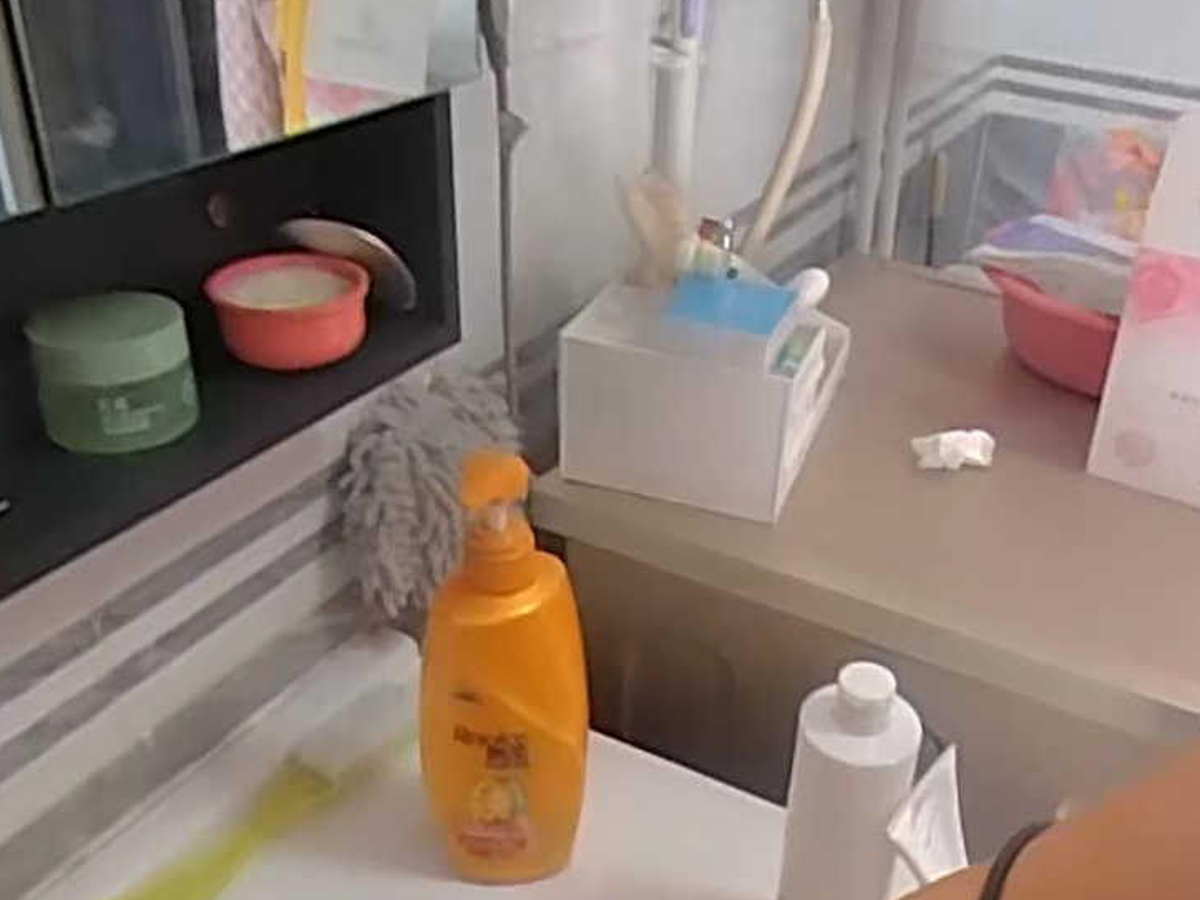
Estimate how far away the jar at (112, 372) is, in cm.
55.6
